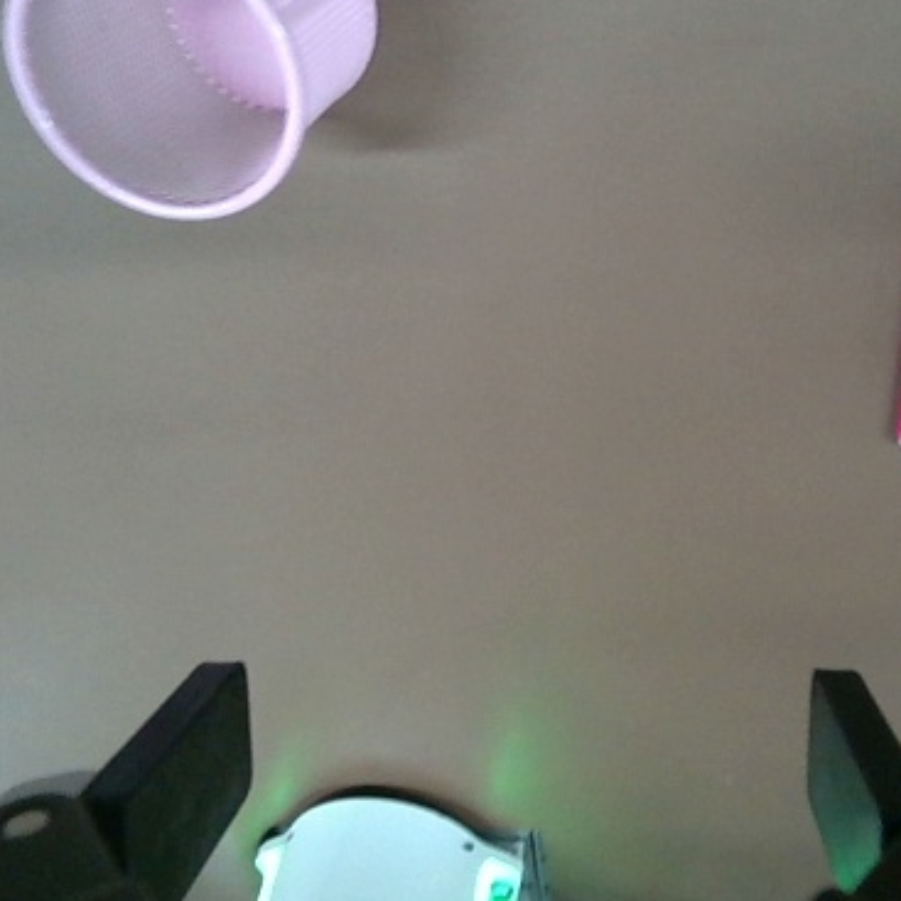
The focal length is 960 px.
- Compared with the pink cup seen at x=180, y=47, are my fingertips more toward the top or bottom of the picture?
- Bottom
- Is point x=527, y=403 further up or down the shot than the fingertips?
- Up
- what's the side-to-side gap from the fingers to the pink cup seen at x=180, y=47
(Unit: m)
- Left: 0.147 m
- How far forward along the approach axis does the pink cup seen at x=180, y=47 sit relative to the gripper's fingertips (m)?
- 0.216 m
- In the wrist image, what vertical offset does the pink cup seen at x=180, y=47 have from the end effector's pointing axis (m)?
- Up: 0.167 m
